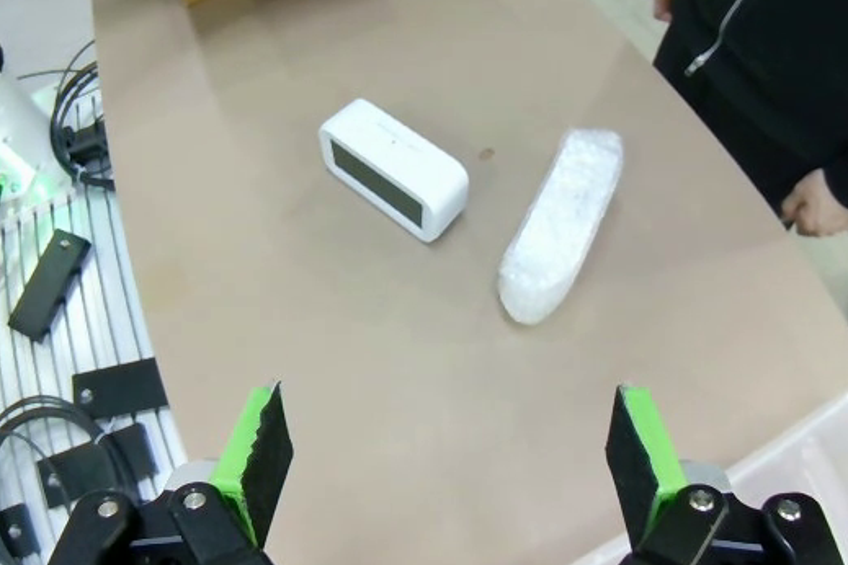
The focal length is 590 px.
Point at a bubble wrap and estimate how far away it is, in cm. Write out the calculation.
Pixel: (549, 249)
Opposite edges: (529, 208), (592, 240)
Size in pixels = √((592 - 529)² + (240 - 208)²) = 71 px
True size ≈ 5.4 cm
Depth = focal length × true size / size in pixels = 590 × 5.4 / 71 = 44.9 cm
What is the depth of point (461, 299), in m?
0.50
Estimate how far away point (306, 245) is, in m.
0.53
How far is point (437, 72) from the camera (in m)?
0.62
